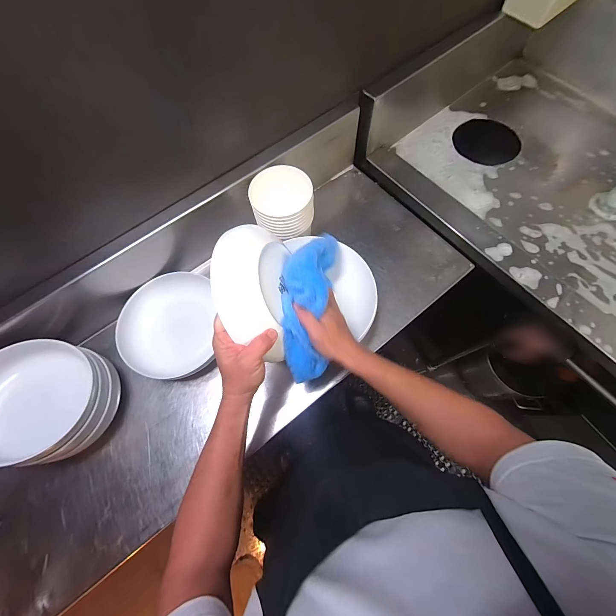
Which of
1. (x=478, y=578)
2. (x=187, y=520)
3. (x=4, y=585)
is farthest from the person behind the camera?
(x=4, y=585)

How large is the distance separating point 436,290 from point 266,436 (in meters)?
0.456

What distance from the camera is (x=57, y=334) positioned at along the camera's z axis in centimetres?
56.7

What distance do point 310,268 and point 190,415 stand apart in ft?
1.204

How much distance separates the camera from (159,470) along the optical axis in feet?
1.684

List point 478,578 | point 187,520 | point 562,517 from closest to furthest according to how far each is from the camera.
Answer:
point 478,578 → point 562,517 → point 187,520

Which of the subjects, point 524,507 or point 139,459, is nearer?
point 524,507

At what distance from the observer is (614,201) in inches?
26.63

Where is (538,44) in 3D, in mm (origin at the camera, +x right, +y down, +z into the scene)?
(690, -788, 860)

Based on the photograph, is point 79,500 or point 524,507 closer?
point 524,507

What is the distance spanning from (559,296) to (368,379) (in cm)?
48.7

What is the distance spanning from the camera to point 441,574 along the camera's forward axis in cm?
21.5

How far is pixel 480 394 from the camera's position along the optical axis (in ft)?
4.220

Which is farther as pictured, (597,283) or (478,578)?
(597,283)

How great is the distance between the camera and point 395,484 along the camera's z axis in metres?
0.301

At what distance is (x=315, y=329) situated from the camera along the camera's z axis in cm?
42.9

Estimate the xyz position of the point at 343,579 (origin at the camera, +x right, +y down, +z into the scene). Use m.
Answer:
(0.031, 0.235, 0.249)

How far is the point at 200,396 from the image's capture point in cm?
56.2

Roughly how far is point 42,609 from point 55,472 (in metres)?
0.189

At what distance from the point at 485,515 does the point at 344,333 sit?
26.4 cm

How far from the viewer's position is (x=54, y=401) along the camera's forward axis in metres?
0.517

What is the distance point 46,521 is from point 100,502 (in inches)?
3.53

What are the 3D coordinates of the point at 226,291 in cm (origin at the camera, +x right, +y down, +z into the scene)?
(-10.9, -2.2, 38.3)
